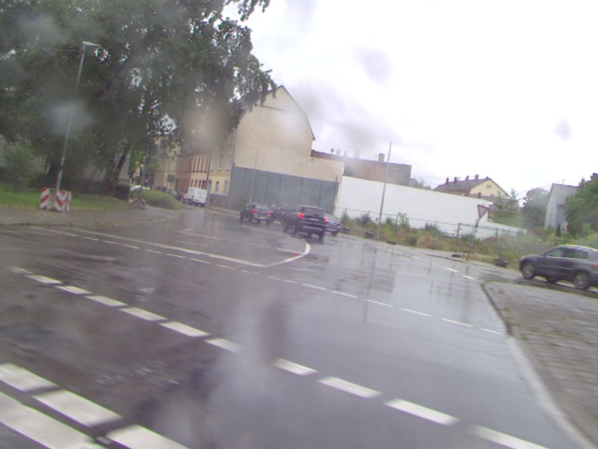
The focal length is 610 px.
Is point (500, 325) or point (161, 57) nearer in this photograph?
point (500, 325)

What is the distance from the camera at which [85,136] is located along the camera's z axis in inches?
1359

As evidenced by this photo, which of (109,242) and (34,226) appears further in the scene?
(34,226)

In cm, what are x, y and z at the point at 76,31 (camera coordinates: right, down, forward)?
(-1249, -1039, 3395)

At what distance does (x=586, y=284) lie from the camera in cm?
2383

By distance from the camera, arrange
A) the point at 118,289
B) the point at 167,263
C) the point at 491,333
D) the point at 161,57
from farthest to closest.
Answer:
1. the point at 161,57
2. the point at 167,263
3. the point at 491,333
4. the point at 118,289

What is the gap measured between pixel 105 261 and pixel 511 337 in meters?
6.97

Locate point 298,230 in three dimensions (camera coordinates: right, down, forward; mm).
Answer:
(-22, 289, 33269)

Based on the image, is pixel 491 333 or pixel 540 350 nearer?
pixel 540 350

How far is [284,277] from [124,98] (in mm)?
28969

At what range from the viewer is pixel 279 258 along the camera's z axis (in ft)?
53.7

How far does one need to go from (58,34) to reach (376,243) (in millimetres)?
22886

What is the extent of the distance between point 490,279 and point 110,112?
2918cm

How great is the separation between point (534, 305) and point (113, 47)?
27940 millimetres

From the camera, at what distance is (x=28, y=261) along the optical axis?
31.2ft

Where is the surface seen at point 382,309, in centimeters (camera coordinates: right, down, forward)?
(134, 131, 986)

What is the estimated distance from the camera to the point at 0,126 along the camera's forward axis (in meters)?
22.9

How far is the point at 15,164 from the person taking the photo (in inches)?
1119

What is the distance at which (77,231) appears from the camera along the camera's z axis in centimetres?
1637

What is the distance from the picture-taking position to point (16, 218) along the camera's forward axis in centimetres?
1717

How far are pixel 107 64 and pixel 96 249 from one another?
27999 mm

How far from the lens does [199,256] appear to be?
44.8ft

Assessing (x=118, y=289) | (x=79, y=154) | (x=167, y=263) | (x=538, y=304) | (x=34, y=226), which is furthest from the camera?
(x=79, y=154)
